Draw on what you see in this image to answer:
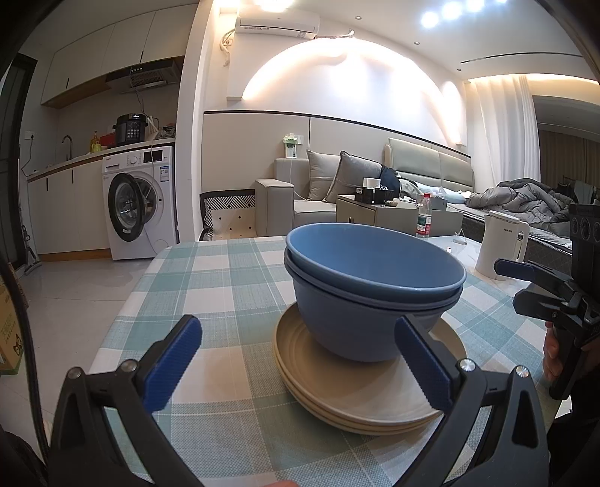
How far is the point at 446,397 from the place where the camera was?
5.5cm

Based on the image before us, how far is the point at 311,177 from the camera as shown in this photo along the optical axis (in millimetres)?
1973

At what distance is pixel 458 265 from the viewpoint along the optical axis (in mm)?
174

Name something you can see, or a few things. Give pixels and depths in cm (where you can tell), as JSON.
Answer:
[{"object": "water bottle", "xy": [423, 220]}, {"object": "table", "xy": [225, 270], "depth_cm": 42.4}, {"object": "white kettle", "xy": [502, 243]}]

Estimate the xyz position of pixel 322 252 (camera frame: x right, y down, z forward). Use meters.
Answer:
(0.027, 0.004, 0.253)

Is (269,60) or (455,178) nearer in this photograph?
(269,60)

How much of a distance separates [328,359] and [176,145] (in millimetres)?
1682

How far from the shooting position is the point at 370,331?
14.1 centimetres

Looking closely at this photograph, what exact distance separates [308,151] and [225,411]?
203.2cm

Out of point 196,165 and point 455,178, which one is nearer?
point 196,165

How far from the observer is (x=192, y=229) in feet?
5.254

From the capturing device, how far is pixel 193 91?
4.067 feet

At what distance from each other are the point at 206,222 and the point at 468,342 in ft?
7.200

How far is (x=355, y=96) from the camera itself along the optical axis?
2069 mm

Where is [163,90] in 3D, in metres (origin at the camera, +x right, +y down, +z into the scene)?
(-1.297, -1.527, 1.527)

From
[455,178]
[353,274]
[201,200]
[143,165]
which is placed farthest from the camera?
[455,178]

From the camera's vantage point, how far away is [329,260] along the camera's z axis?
25.6 centimetres

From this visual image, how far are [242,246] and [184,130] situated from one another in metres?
1.319
